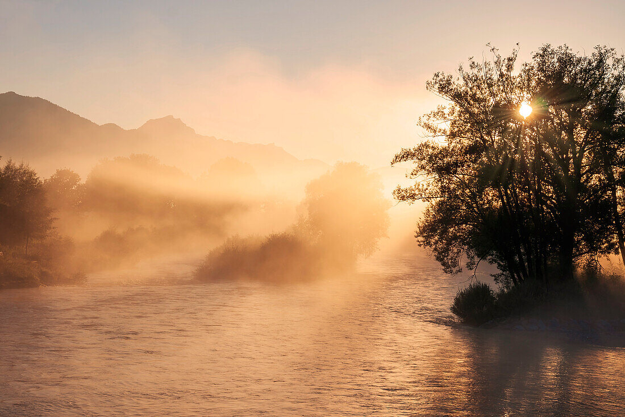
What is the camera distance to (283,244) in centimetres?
5688

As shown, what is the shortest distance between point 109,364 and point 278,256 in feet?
126

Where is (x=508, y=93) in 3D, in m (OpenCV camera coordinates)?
(11.26, -6.60, 27.86)

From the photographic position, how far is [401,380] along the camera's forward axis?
1652cm

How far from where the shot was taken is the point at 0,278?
125 feet

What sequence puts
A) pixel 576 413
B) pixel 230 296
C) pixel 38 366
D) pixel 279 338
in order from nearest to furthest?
pixel 576 413, pixel 38 366, pixel 279 338, pixel 230 296

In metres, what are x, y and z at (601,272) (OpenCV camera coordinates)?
(18.79, 4.14, 31.52)

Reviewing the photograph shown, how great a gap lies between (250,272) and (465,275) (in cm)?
2734

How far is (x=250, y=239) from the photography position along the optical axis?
193ft

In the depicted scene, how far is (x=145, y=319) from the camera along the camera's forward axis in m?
28.1

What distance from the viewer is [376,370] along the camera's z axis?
707 inches

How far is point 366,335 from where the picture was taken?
2525 cm

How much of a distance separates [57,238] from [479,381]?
157 feet

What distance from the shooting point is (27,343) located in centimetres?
2066

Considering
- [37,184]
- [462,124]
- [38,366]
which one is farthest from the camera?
[37,184]

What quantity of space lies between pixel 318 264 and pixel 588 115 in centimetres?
3719

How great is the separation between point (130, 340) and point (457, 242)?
19737 millimetres

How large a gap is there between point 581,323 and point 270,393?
19.0 meters

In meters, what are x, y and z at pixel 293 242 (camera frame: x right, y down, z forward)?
(-2.27, 4.07, 57.78)

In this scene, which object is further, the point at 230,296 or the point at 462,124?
the point at 230,296

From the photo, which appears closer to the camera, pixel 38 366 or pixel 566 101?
pixel 38 366

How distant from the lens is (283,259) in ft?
183

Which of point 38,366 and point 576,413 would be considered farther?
point 38,366
